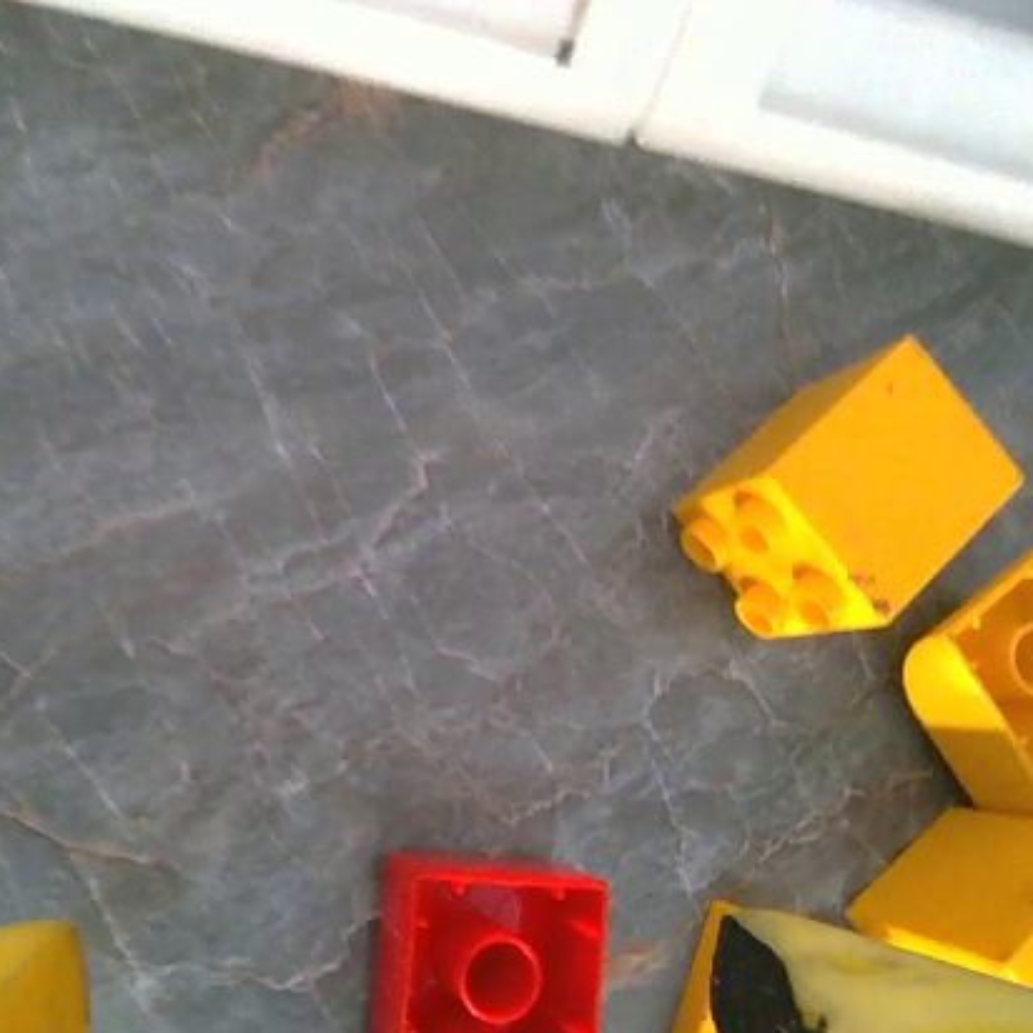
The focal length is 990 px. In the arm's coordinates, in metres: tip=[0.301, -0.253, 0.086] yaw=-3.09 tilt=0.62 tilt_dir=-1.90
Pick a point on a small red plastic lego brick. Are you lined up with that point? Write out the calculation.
Small red plastic lego brick: pixel (487, 969)
Spot straight below the gripper: (287, 860)
Offset right in the picture ~ 0.028 m
Offset up in the picture ~ -0.015 m
Picture right, in the arm's axes = (cos(yaw), sin(yaw)) = (cos(-3.09), sin(-3.09)) = (-0.999, -0.052)
Picture up, in the arm's axes = (-sin(yaw), cos(yaw)) = (0.052, -0.999)
Move = offset right * picture right + offset up * picture up = 0.028 * (-0.999, -0.052) + (-0.015) * (0.052, -0.999) = (-0.029, 0.014) m
New position = tip + move = (0.301, -0.253) + (-0.029, 0.014) = (0.272, -0.239) m
Length of the move = sqrt((-0.029)**2 + 0.014**2) = 0.032 m
Lined up (within 0.02 m)? 0.032 >= 0.02, so no
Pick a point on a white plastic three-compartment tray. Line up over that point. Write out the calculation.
White plastic three-compartment tray: pixel (1029, 121)
Spot straight below the gripper: (287, 860)
Offset right in the picture ~ 0.117 m
Offset up in the picture ~ 0.119 m
Picture right, in the arm's axes = (cos(yaw), sin(yaw)) = (cos(-3.09), sin(-3.09)) = (-0.999, -0.052)
Picture up, in the arm's axes = (-sin(yaw), cos(yaw)) = (0.052, -0.999)
Move = offset right * picture right + offset up * picture up = 0.117 * (-0.999, -0.052) + 0.119 * (0.052, -0.999) = (-0.111, -0.125) m
New position = tip + move = (0.301, -0.253) + (-0.111, -0.125) = (0.190, -0.378) m
Length of the move = sqrt((-0.111)**2 + (-0.125)**2) = 0.167 m
Lined up before moving (within 0.02 m)? 0.167 >= 0.02, so no
